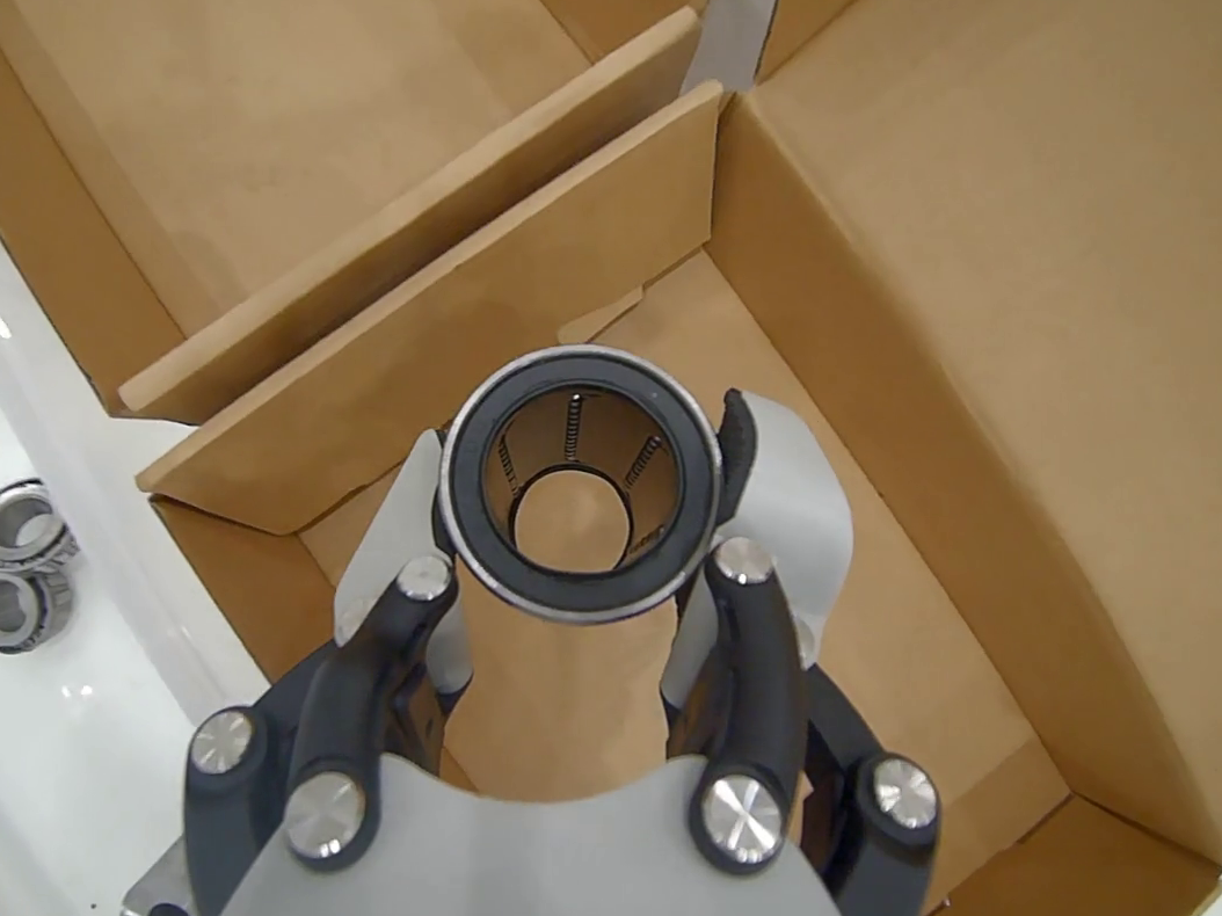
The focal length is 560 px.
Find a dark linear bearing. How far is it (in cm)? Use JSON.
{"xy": [523, 426], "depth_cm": 11.0}
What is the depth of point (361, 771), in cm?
6.1
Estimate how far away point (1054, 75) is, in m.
0.119
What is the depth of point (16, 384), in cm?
12.8
